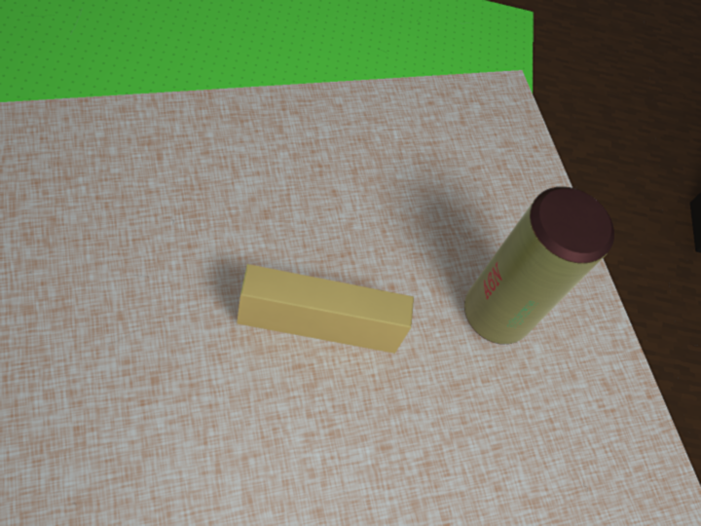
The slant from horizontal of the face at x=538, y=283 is 90 degrees.
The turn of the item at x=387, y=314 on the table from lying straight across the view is 7 degrees.
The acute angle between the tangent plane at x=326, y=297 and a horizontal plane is 0 degrees.
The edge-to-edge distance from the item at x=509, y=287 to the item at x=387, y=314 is 51 millimeters.
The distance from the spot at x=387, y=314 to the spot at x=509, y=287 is 81 millimeters.
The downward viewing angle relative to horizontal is 60 degrees.
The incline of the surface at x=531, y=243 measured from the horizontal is 90 degrees.
